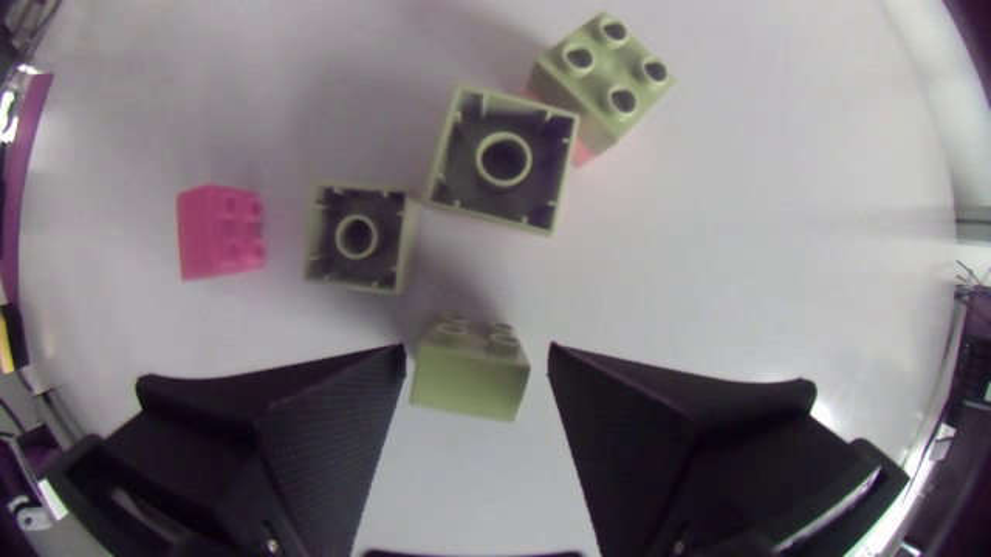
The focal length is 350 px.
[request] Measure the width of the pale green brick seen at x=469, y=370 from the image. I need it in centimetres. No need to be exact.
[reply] 3 cm
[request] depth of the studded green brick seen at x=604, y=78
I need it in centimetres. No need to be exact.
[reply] 8 cm
